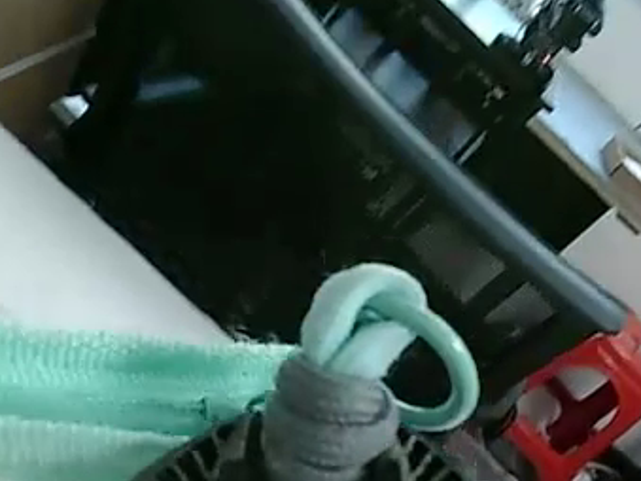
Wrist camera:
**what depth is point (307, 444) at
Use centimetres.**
12.4 cm

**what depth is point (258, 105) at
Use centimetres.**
66.8 cm

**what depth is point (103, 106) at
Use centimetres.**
74.3 cm

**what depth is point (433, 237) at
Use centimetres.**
67.1 cm

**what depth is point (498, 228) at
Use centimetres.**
63.9 cm

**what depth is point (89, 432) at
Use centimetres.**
14.9 cm

